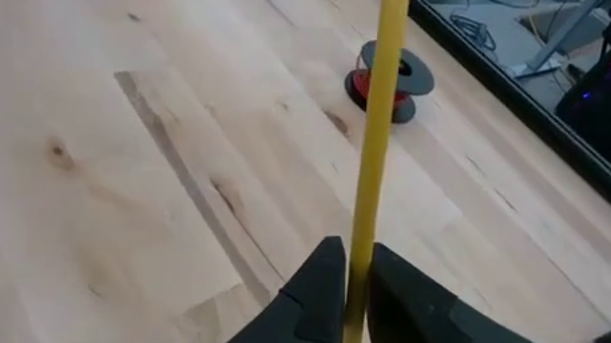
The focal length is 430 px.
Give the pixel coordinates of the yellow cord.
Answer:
(379,102)

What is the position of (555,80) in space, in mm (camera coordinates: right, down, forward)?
(1479, -538, 2541)

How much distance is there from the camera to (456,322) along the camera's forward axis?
2.55 inches

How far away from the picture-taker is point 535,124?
1.436 ft

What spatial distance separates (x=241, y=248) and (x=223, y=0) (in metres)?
0.251

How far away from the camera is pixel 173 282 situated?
20.9 cm

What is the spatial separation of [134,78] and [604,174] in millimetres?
419

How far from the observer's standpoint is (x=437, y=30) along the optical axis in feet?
1.620

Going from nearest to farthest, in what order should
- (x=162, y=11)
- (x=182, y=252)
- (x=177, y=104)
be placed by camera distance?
(x=182, y=252)
(x=177, y=104)
(x=162, y=11)

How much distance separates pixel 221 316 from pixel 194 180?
83 millimetres

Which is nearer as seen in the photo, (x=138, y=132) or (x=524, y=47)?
(x=138, y=132)

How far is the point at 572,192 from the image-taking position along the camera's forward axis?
392mm

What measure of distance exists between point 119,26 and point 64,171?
0.139 meters

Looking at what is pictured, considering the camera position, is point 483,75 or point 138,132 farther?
point 483,75

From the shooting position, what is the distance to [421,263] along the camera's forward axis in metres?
0.272

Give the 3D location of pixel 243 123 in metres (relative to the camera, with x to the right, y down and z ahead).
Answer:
(-0.042, -0.033, 0.298)

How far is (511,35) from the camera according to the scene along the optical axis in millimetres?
2799

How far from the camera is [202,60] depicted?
326 millimetres
